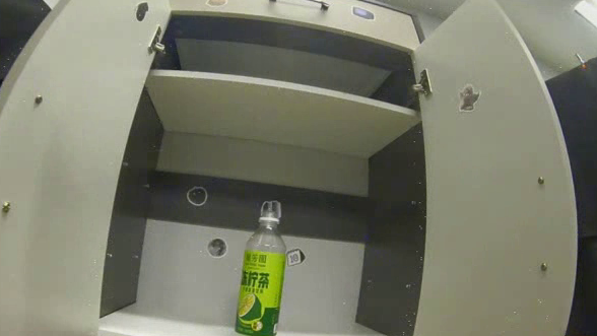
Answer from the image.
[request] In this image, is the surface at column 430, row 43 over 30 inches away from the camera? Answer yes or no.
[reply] No
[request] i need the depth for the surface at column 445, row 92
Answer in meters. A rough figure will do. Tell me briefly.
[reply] The range from the camera to the surface at column 445, row 92 is 0.46 meters.
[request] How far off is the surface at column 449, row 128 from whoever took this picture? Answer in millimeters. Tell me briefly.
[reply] The estimated depth of the surface at column 449, row 128 from the camera is 446 millimeters.
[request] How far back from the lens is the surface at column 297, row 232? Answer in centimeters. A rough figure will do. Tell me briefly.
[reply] The camera sees the surface at column 297, row 232 at a depth of 66 centimeters.
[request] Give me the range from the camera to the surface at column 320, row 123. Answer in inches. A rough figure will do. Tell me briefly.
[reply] The surface at column 320, row 123 lies at roughly 24 inches from the camera.
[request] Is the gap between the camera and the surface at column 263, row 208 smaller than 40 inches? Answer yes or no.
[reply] Yes
